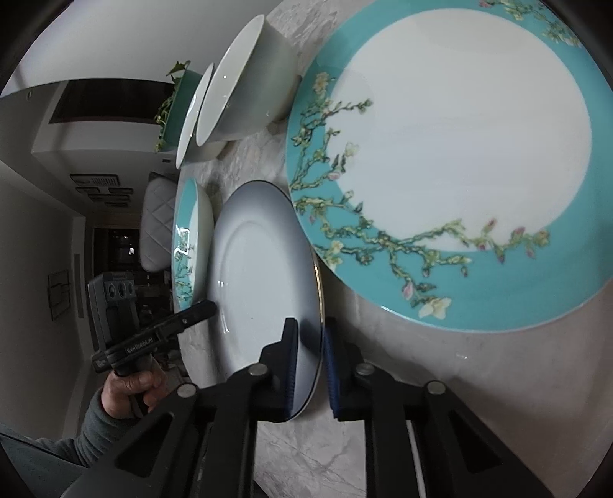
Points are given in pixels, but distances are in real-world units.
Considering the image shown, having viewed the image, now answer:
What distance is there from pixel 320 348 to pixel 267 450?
0.711 feet

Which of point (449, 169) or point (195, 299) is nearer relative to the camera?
point (449, 169)

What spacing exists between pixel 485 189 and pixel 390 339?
8.5 centimetres

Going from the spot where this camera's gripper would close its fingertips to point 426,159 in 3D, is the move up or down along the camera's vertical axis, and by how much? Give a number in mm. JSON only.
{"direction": "up", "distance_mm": 85}

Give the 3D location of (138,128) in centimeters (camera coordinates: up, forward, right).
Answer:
(111.4, 131.7, -138.1)

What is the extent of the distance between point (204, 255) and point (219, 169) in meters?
0.141

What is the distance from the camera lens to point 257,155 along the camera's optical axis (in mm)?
222

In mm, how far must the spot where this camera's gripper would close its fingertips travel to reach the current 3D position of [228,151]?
280

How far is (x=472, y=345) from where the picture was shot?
0.077 metres

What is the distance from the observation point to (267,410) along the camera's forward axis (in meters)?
0.064

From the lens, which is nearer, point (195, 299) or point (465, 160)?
point (465, 160)

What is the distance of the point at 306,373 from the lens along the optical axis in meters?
0.126

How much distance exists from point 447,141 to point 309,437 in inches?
8.73

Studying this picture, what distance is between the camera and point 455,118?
7.6 cm

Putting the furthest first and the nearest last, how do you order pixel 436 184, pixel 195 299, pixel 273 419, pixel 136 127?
pixel 136 127 > pixel 195 299 > pixel 436 184 > pixel 273 419

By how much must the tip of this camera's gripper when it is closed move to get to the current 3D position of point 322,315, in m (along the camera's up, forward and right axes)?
(0.010, -0.009, 0.007)

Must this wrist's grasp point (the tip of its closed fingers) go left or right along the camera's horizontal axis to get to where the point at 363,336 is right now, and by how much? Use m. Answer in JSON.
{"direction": "right", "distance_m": 0.031}

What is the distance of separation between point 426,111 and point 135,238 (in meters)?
4.384

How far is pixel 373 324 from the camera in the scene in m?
0.120

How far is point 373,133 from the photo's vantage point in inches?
4.39

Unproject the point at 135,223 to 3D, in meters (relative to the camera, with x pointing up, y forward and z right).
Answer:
(0.685, 3.131, -2.864)

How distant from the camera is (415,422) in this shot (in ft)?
0.201

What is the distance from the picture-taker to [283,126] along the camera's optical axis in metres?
0.187

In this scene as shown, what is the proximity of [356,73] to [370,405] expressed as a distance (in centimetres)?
18.1

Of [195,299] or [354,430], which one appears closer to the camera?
[354,430]

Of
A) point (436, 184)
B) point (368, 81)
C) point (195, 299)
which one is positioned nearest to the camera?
point (436, 184)

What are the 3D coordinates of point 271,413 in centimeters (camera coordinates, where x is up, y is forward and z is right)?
(-4.8, 6.4, -1.1)
